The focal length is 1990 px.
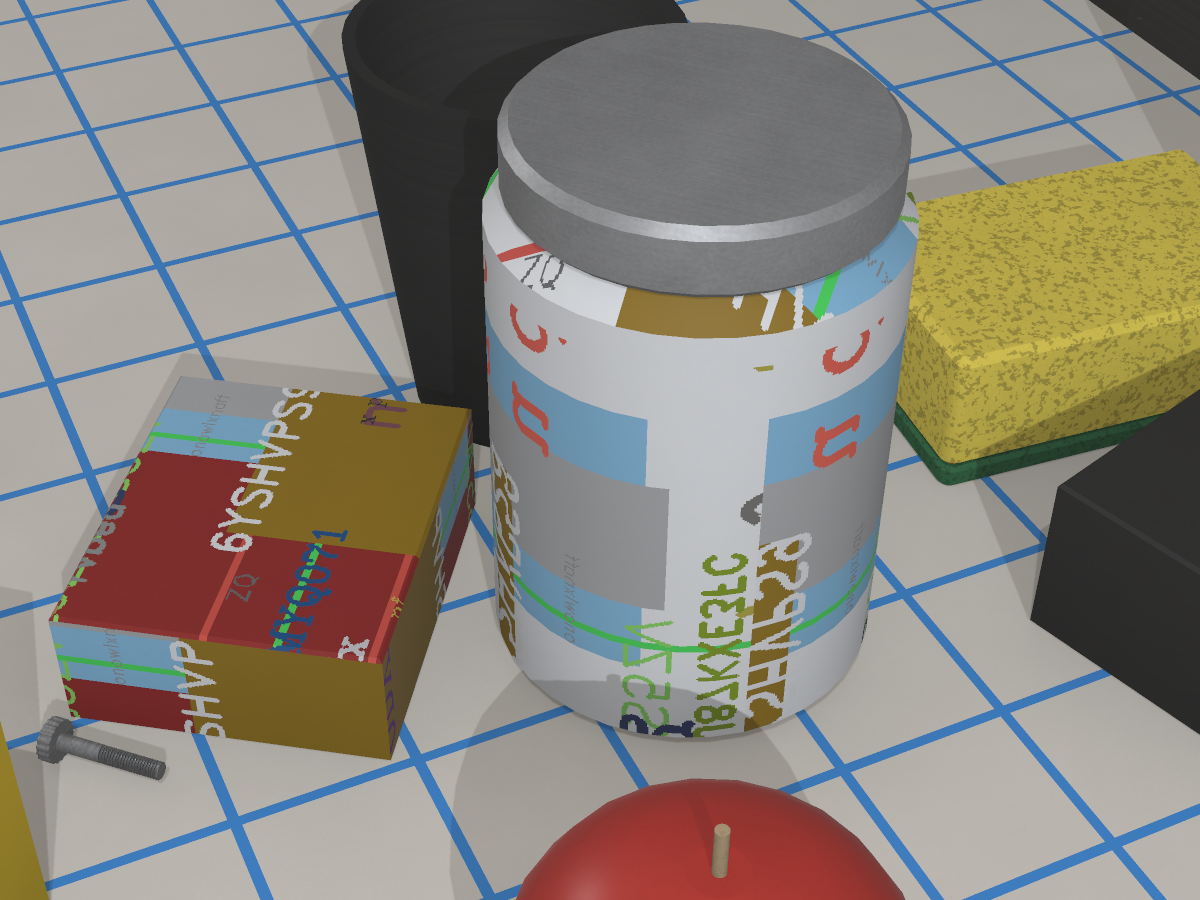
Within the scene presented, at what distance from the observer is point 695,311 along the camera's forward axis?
349 mm

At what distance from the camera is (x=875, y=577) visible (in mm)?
462

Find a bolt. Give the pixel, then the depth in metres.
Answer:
(65,742), 0.413 metres

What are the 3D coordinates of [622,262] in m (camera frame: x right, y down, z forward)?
(0.004, -0.033, 0.346)

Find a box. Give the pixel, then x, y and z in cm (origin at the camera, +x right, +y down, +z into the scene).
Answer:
(271, 568), at (-6.9, 2.5, 41.8)

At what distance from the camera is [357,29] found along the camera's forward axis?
45.4cm

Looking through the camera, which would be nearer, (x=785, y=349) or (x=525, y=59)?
(x=785, y=349)

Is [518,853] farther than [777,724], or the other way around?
[777,724]

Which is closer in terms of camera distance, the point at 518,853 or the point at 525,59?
the point at 518,853

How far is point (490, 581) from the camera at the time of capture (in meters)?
0.46

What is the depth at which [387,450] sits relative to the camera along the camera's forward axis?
0.45m

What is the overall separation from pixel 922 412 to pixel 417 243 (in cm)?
13.0

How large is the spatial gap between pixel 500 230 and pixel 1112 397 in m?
0.19

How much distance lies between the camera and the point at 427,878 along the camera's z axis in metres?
0.40

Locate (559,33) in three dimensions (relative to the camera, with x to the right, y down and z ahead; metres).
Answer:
(-0.010, -0.102, 0.489)

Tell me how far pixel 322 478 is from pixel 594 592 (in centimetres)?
7.9

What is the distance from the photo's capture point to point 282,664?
1.324 ft

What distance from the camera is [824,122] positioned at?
1.203 ft

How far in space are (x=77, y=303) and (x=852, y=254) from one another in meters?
0.27
